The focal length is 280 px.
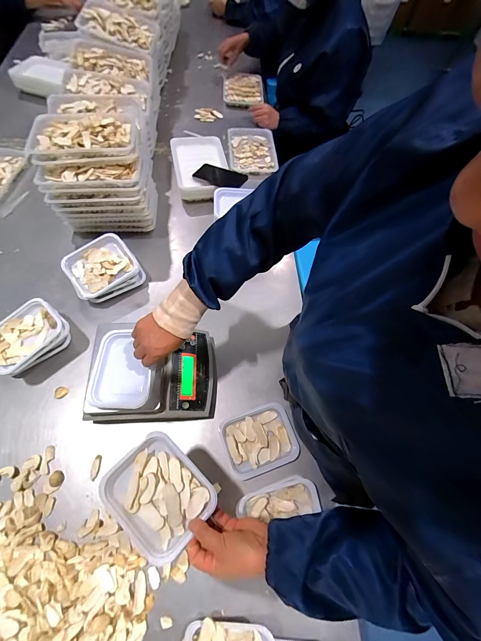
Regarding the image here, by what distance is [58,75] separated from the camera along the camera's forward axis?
106.4cm

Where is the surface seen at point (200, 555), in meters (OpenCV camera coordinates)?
(-0.054, 0.320, 0.381)

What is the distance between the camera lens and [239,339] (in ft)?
2.281

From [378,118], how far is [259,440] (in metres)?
0.545

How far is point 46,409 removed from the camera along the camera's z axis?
58.7 cm

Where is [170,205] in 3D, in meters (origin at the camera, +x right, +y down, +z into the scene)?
(-0.220, -0.363, 0.883)

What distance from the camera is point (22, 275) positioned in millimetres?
723

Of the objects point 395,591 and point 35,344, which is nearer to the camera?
point 395,591

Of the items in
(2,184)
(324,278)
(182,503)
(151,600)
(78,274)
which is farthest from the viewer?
(2,184)

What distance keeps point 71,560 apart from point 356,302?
61.7cm

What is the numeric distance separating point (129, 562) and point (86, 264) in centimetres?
60.6

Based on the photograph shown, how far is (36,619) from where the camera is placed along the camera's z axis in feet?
1.357

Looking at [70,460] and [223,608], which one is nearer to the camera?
[223,608]

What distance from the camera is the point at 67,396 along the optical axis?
0.599m

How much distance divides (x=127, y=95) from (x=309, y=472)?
1.092 meters

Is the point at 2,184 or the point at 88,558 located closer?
the point at 88,558

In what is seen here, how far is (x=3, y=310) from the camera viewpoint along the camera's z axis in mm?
676

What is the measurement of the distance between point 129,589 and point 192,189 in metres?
0.934

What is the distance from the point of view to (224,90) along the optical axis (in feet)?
3.874

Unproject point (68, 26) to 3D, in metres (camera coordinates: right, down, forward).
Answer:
(-0.856, -1.462, 1.392)

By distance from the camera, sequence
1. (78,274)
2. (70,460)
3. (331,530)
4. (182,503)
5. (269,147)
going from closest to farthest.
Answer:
(331,530) → (182,503) → (70,460) → (78,274) → (269,147)

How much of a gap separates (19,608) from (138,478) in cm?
27.1

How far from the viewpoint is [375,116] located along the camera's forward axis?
27.5 centimetres
